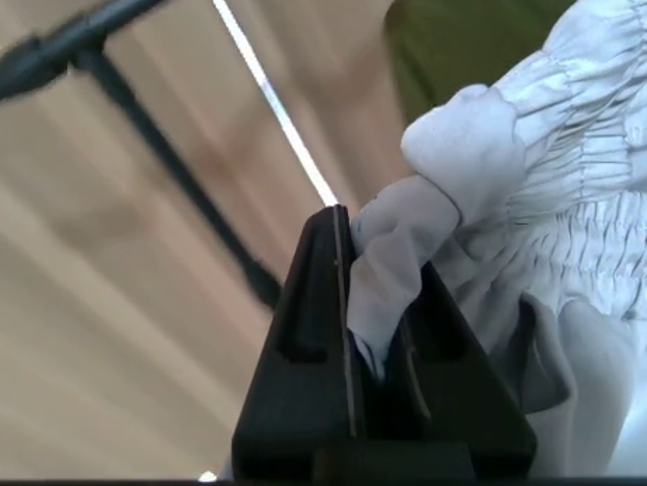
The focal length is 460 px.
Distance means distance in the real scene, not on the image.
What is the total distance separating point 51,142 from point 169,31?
21.1 cm

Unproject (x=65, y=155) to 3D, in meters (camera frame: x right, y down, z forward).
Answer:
(-0.336, -0.114, 0.590)

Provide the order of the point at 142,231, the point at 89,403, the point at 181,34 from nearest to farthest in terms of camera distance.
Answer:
1. the point at 181,34
2. the point at 142,231
3. the point at 89,403

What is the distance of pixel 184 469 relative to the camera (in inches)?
44.95

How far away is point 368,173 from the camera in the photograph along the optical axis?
27.28 inches

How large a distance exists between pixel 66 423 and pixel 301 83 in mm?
826

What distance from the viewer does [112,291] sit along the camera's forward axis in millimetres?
737

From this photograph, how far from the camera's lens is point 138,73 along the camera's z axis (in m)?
0.557

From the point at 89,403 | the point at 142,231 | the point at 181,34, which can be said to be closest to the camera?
the point at 181,34

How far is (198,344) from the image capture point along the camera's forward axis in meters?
0.864

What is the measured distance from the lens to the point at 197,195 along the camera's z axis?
0.417m

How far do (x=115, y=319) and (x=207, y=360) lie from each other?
0.651 feet

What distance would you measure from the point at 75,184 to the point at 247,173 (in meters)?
0.233

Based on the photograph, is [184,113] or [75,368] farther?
[75,368]

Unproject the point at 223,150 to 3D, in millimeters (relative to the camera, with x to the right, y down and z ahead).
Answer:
(-137, -127, 628)

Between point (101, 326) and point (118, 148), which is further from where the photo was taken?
point (101, 326)

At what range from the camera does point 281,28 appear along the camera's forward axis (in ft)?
1.778

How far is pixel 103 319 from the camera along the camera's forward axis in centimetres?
77.2

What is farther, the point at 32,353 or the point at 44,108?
the point at 32,353

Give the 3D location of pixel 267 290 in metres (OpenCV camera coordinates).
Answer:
(-0.060, 0.050, 0.489)

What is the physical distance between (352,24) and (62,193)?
1.459 feet

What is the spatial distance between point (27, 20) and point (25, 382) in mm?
639

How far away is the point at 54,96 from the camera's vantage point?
0.544 meters
